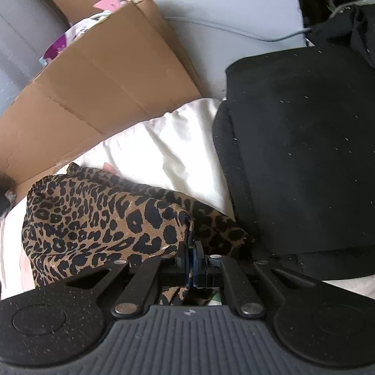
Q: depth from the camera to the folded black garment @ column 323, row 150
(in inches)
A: Depth: 7.2 inches.
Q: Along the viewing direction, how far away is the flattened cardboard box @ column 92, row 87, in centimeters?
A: 32.2 centimeters from the camera.
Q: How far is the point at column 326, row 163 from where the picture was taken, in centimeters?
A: Its depth is about 17.7 centimeters.
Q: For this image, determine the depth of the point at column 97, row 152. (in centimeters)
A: Somewhere near 40.8 centimeters.
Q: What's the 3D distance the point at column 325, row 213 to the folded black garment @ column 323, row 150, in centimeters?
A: I'd say 6.6 centimeters.
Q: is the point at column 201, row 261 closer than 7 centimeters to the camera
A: no
